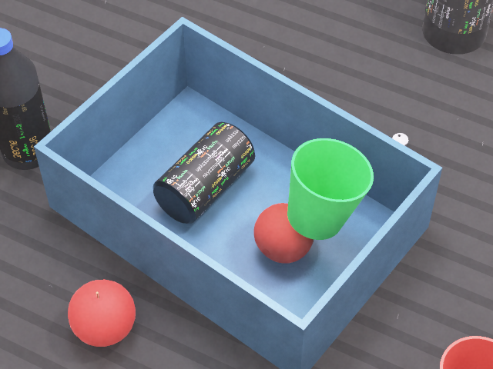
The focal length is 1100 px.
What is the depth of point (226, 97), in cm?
140.3
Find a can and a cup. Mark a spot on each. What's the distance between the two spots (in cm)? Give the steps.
Can: at (204, 172), depth ≈ 128.7 cm
Cup: at (329, 180), depth ≈ 124.6 cm
Difference in the image plane ≈ 14.4 cm
Depth difference = 128.7 − 124.6 = 4.1 cm
Straight-line distance = √(difference in the image plane² + depth difference²) = √(14.4² + 4.1²) = 15.0 cm
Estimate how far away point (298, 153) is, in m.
1.20
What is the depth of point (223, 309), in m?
1.20
